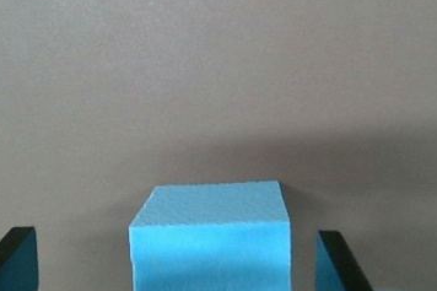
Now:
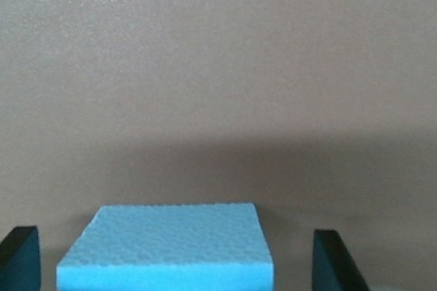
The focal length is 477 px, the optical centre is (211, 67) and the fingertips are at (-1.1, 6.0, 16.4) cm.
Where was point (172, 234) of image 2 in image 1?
[212, 204]
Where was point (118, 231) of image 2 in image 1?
[171, 203]
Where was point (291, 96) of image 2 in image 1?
[306, 92]
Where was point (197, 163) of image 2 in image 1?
[231, 151]
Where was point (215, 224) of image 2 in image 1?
[246, 196]
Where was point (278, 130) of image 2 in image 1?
[296, 122]
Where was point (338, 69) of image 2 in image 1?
[344, 66]
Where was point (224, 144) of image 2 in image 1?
[252, 134]
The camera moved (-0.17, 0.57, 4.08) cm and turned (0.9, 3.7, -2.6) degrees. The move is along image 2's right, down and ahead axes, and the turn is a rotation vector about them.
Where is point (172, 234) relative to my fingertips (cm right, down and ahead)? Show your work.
In image 1: (212, 204)
Lens distortion: small
Without the rotation = (212, 204) rotated by (-0.9, -3.7, 2.6) degrees = (175, 212)
Shift in y = 212 - 234 = -22 px
Pixels from centre = 212 - 67 = 145 px
Depth = (focal length * move down - pixels from centre * move ahead) / shift = (477 * 0.57 - 145 * 4.08) / (-22) = (271.89 - 591.6) / (-22) = -319.71 / (-22) = 14.5 cm
Right of the camera = (x - centre x) * depth / focal length = (172 - 211) * 14.5 / 477 = -1.2 cm
Down from the camera = (y - centre y) * depth / focal length = (234 - 67) * 14.5 / 477 = 5.1 cm
Offset = (right, down, depth) - fingertips = (-1.2, 5.1, 14.5) - (-1.1, 6.0, 16.4) = (-0.1, -0.9, -1.9) cm
Would closing now pinch that exact spot? maybe
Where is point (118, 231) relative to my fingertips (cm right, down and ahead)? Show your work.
In image 1: (171, 203)
Lens distortion: small
Without the rotation = (171, 203) rotated by (-0.9, -3.7, 2.6) degrees = (133, 210)
Shift in y = 210 - 231 = -21 px
Pixels from centre = 210 - 67 = 143 px
Depth = (focal length * move down - pixels from centre * move ahead) / shift = (477 * 0.57 - 143 * 4.08) / (-21) = (271.89 - 583.44) / (-21) = -311.55 / (-21) = 14.8 cm
Right of the camera = (x - centre x) * depth / focal length = (118 - 211) * 14.8 / 477 = -2.9 cm
Down from the camera = (y - centre y) * depth / focal length = (231 - 67) * 14.8 / 477 = 5.1 cm
Offset = (right, down, depth) - fingertips = (-2.9, 5.1, 14.8) - (-1.1, 6.0, 16.4) = (-1.8, -0.9, -1.6) cm
Would closing now pinch that exact spot? maybe
